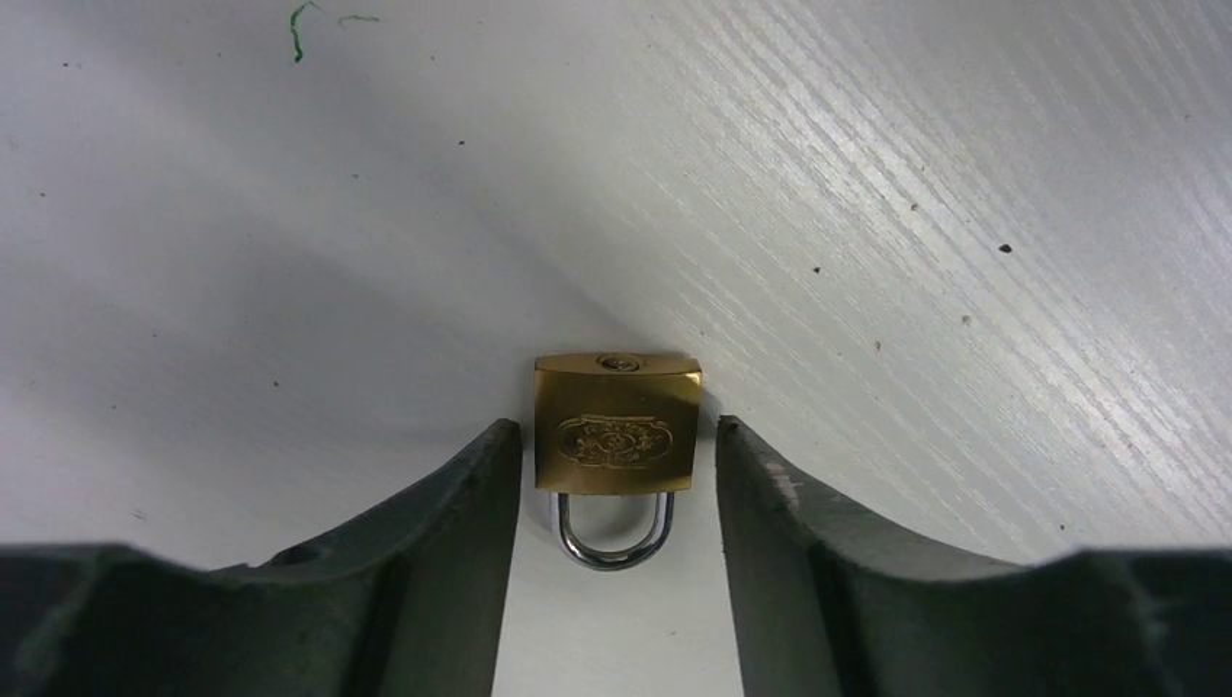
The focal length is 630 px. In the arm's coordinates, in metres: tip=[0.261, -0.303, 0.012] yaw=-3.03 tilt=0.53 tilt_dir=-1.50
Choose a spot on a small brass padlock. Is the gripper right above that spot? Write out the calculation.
Small brass padlock: pixel (618, 400)
Spot straight below the gripper: (617, 429)
Gap right in the image ~ 0.000 m
Gap up in the image ~ 0.012 m
Image right, in the arm's axes = (cos(yaw), sin(yaw)) = (cos(-3.03), sin(-3.03)) = (-0.994, -0.111)
Image up, in the arm's axes = (-sin(yaw), cos(yaw)) = (0.111, -0.994)
Move = gap right * image right + gap up * image up = 0.000 * (-0.994, -0.111) + 0.012 * (0.111, -0.994) = (0.001, -0.012) m
Target = tip + move = (0.261, -0.303) + (0.001, -0.012) = (0.262, -0.315) m
Length of the move = sqrt(0.001**2 + (-0.012)**2) = 0.012 m
Lined up (within 0.02 m)? 0.012 < 0.02, so yes
